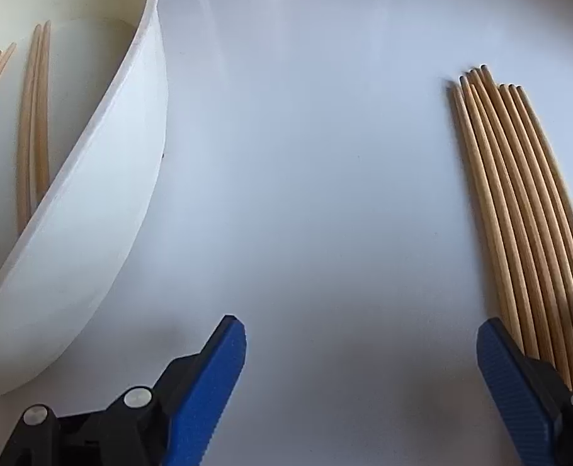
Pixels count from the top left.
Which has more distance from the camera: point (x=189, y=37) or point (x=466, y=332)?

point (x=189, y=37)

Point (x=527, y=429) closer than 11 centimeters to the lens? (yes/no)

yes

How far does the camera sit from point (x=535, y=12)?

approx. 23.2 centimeters

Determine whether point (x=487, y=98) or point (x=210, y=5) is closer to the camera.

point (x=487, y=98)

